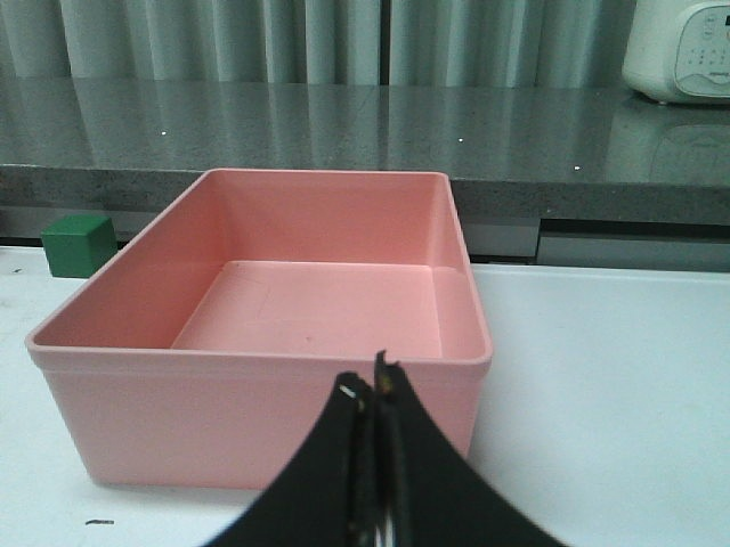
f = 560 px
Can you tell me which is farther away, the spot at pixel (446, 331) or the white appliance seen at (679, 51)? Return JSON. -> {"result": "white appliance seen at (679, 51)"}
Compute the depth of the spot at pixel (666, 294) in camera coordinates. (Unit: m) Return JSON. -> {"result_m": 0.540}
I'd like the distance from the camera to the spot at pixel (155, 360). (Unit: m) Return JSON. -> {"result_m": 0.282}
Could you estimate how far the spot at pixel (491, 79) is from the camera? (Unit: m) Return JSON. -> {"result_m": 1.141}
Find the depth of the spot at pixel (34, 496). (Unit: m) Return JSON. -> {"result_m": 0.326}
